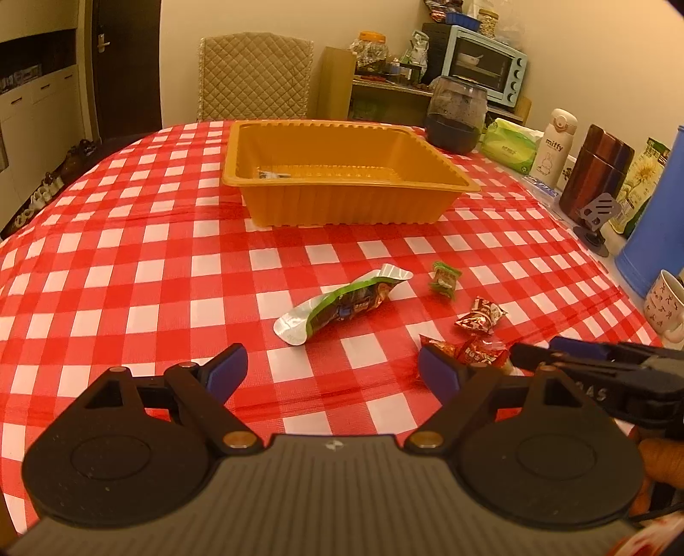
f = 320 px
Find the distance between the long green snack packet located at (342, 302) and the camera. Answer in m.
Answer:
0.232 meters.
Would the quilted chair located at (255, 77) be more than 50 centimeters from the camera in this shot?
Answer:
Yes.
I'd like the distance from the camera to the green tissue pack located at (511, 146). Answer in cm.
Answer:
63.8 centimeters.
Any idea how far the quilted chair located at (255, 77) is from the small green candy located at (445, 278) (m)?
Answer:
1.129 meters.
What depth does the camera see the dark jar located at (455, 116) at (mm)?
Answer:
581 millimeters.
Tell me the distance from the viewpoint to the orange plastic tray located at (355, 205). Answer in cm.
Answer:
33.1 centimeters.
